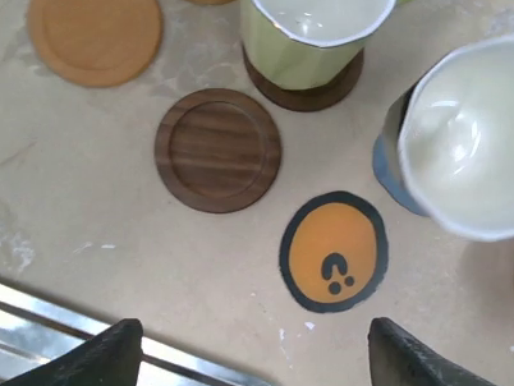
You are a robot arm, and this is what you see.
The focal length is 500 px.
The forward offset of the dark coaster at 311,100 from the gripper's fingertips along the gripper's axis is 243mm.
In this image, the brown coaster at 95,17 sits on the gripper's left.
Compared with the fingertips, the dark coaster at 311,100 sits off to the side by 31mm right.
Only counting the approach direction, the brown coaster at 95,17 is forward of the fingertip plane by 271mm.
